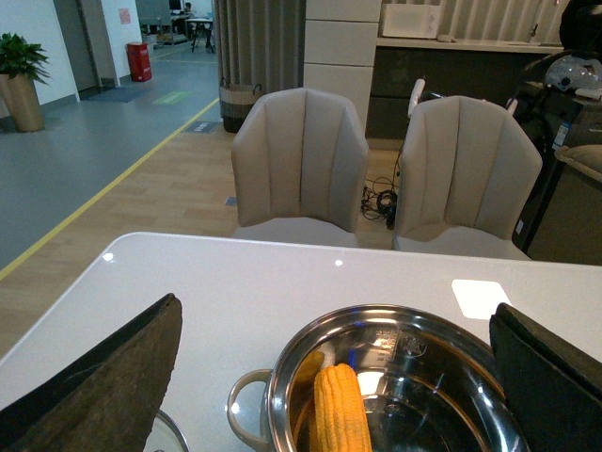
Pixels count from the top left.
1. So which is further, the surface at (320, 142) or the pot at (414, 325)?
the surface at (320, 142)
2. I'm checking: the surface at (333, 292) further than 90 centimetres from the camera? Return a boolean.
false
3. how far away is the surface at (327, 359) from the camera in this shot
39.9 centimetres
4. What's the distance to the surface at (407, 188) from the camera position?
130.7 centimetres
